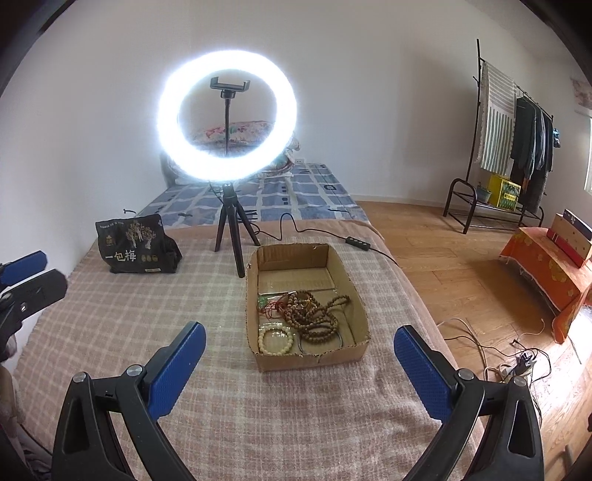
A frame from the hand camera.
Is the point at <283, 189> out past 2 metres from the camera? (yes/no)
no
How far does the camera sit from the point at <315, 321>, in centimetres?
Estimated at 36.1 centimetres.
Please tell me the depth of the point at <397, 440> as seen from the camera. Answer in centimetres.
Somewhere near 20.8 centimetres.
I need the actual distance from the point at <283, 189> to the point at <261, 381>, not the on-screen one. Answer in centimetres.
Estimated: 92.1 centimetres.
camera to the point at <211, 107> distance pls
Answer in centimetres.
Estimated at 130.9 centimetres.
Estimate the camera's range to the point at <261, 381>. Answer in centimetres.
The depth is 29.4 centimetres.
